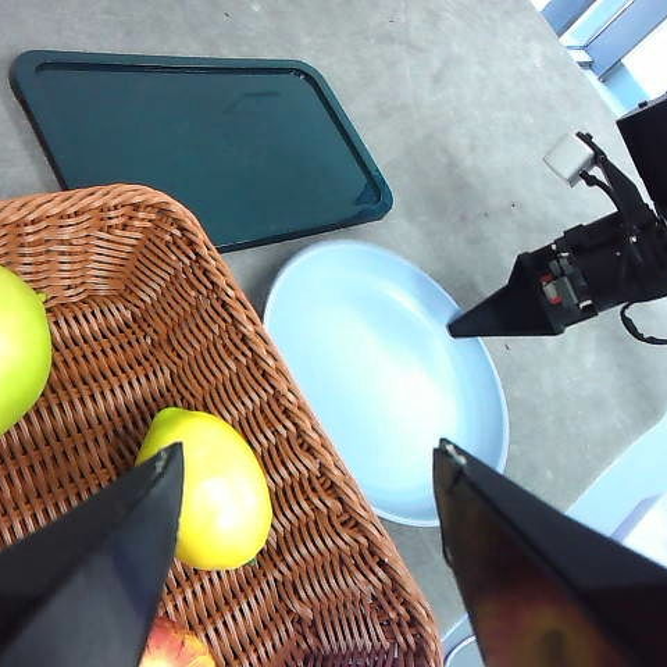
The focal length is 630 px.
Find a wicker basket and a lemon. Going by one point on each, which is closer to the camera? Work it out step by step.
Wicker basket: at (64, 417), depth ≈ 31.5 cm
Lemon: at (210, 487), depth ≈ 27.7 cm
Comparison: 27.7 < 31.5
Answer: lemon
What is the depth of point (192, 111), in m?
0.474
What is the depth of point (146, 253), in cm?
35.2
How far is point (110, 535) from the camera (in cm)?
9.2
